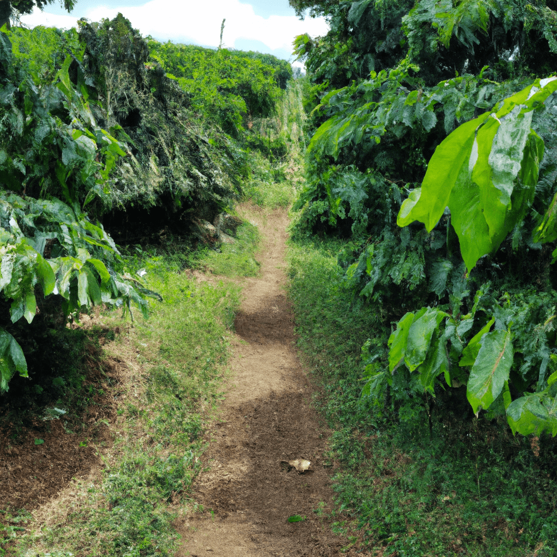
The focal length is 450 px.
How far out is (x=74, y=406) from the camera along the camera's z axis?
4820 millimetres

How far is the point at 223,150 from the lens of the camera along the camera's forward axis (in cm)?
1215

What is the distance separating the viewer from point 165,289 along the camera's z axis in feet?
26.8

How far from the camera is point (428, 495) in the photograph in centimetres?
388

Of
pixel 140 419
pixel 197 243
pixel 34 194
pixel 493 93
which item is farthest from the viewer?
pixel 197 243

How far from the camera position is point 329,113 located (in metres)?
5.15

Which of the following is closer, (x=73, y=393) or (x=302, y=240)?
(x=73, y=393)

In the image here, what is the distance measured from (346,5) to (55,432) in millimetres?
5643

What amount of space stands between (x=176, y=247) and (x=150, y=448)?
6.42 metres

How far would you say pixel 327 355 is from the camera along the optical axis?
23.0ft

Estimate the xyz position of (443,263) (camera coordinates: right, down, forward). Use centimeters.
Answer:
(136, -12, 372)

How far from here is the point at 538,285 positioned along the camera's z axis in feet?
10.3

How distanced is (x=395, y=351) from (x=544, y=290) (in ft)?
5.51

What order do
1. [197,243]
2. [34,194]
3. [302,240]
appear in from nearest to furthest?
[34,194] < [197,243] < [302,240]

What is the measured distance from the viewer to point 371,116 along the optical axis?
3.64 meters

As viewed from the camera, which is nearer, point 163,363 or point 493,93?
point 493,93

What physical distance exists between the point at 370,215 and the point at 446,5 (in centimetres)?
187

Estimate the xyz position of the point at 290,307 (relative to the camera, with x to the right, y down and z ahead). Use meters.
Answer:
(0.24, 0.59, 9.38)

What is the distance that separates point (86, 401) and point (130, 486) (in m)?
1.25

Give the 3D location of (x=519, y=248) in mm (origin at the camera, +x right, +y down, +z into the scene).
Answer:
(1700, -209, 3172)

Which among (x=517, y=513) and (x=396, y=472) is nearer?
(x=517, y=513)

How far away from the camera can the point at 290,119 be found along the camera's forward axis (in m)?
21.5

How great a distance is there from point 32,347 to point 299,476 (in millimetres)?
2982
